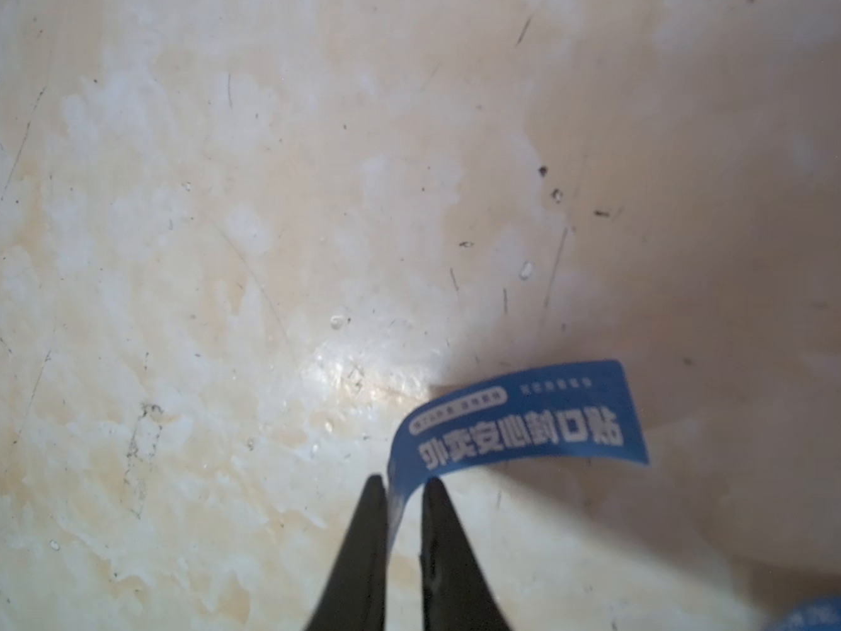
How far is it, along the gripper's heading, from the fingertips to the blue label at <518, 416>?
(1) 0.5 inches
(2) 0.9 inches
(1) 0.5 inches
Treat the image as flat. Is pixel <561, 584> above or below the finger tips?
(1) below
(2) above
(1) below
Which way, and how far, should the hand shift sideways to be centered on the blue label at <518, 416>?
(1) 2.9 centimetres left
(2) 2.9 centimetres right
(2) 2.9 centimetres right
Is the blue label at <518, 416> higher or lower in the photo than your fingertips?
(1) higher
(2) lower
(1) higher
